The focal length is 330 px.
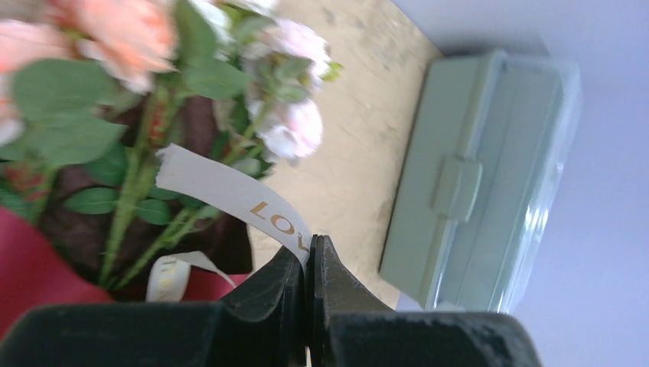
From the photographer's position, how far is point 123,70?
17.3 centimetres

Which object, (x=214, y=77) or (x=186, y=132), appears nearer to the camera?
(x=214, y=77)

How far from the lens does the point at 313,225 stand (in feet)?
1.452

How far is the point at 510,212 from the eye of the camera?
0.479m

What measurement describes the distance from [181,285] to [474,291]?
1.433 ft

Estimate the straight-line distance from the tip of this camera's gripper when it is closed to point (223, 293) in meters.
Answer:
0.134

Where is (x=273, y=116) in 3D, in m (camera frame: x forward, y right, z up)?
(0.299, -0.050, 0.062)

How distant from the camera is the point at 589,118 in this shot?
22.93 inches

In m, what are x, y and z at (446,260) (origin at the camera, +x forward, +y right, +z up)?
(0.538, 0.193, -0.124)

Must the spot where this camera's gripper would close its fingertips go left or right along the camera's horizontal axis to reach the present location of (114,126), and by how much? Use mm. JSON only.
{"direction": "left", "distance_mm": 118}

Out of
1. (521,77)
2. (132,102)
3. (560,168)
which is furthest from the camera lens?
(560,168)

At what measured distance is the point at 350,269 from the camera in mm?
542

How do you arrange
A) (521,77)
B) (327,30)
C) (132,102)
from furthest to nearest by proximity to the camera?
1. (521,77)
2. (327,30)
3. (132,102)

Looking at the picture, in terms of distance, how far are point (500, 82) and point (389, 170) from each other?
20.9 centimetres

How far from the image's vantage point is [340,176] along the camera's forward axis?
0.461m

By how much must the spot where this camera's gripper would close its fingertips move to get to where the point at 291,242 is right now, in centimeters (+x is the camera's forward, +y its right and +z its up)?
(-3.7, -0.5, 0.5)

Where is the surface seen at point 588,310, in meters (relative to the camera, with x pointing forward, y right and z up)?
(0.569, 0.453, -0.220)

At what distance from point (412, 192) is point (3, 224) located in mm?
504

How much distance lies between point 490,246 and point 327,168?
27.9 centimetres

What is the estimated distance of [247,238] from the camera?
28.6cm

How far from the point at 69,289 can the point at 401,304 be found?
64.5 cm

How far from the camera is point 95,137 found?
7.47 inches

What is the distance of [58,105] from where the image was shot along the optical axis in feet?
0.548

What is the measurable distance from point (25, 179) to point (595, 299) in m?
0.764

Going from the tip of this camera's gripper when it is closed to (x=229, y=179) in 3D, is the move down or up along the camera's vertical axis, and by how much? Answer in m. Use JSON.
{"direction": "up", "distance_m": 0.026}

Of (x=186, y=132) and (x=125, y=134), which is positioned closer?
(x=125, y=134)

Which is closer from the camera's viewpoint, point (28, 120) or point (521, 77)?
point (28, 120)
